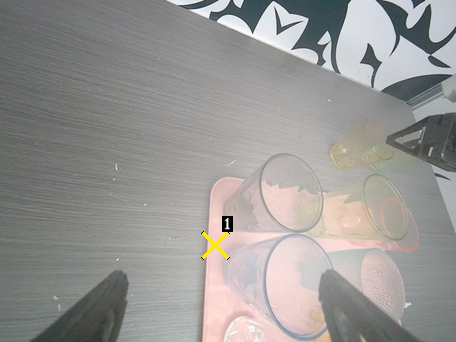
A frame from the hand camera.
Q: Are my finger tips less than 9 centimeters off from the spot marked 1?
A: No.
